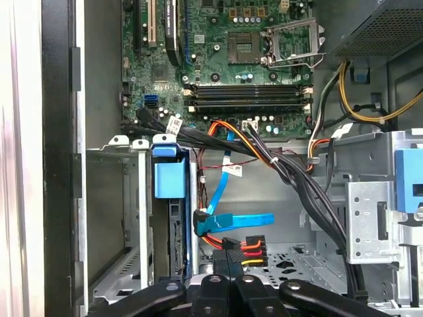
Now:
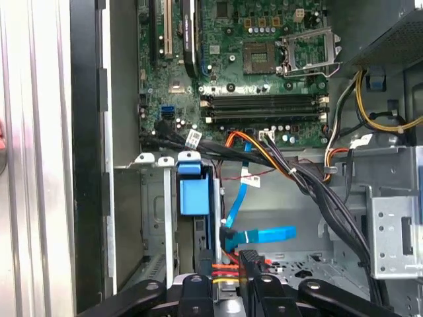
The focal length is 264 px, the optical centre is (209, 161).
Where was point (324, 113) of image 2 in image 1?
[308, 104]
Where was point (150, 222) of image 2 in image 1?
[132, 213]
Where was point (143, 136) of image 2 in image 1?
[125, 124]
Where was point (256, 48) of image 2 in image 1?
[240, 38]
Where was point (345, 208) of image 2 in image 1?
[326, 197]
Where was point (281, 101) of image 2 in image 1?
[265, 91]
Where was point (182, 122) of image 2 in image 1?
[165, 111]
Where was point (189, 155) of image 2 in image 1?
[164, 138]
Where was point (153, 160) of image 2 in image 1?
[128, 143]
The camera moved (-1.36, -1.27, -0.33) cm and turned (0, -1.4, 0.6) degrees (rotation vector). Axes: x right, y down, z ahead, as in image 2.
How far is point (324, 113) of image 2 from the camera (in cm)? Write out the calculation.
In image 1: (308, 104)
Lens distortion: small
Without the rotation = (308, 104) rotated by (0, 1.4, -0.6) degrees = (315, 102)
Shift in y = 102 − 113 = -11 px
Pixels from centre = 102 − 161 = -59 px
Depth = (focal length × move down − pixels from centre × move ahead) ÷ shift = (264 × (-1.27) − (-59) × (-0.33)) ÷ (-11) = (-335.28 − 19.47) ÷ (-11) = -354.75 ÷ (-11) = 32.2 cm
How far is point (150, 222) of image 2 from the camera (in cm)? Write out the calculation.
In image 1: (132, 213)
Lens distortion: small
Without the rotation = (132, 213) rotated by (0, 1.4, -0.6) degrees = (139, 213)
Shift in x = 139 − 150 = -11 px
Pixels from centre = 139 − 209 = -70 px
Depth = (focal length × move right − pixels from centre × move ahead) ÷ shift = (264 × (-1.36) − (-70) × (-0.33)) ÷ (-11) = (-359.04 − 23.1) ÷ (-11) = -382.14 ÷ (-11) = 34.7 cm
